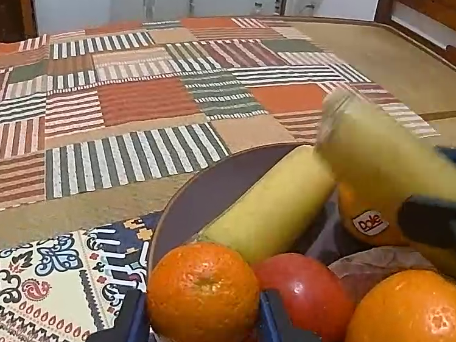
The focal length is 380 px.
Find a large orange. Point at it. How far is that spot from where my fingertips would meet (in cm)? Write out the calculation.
Where the fingertips would meet: pixel (205, 302), depth ≈ 13.1 cm
Large orange: pixel (203, 289), depth ≈ 10.6 cm
Ahead = object depth - fingertip depth = 10.6 - 13.1 = -2.5 cm
Right of the fingertips ≈ -0.1 cm
Down from the fingertips ≈ -1.0 cm
Total distance = sqrt(ahead^2 + right^2 + down^2) = sqrt((-2.5)^2 + (-0.1)^2 + (-1.0)^2) = 2.7 cm
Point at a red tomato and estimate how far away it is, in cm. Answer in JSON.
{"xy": [318, 305], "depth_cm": 12.5}
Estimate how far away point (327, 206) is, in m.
0.222
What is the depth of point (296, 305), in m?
0.125
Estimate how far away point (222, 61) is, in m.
0.876
